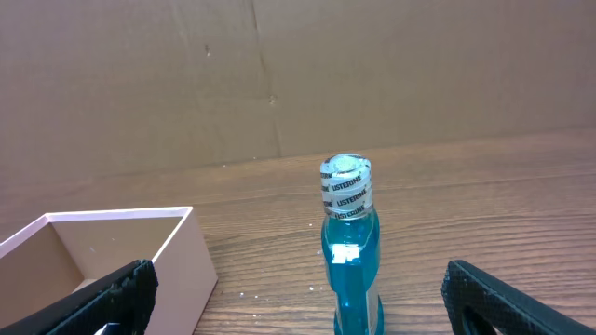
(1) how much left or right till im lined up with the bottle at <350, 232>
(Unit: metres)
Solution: Roughly 0.034 metres right.
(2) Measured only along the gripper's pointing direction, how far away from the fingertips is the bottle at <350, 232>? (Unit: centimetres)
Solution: Approx. 8.4 centimetres.
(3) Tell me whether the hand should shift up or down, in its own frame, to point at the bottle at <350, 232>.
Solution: It's down in the gripper's frame.
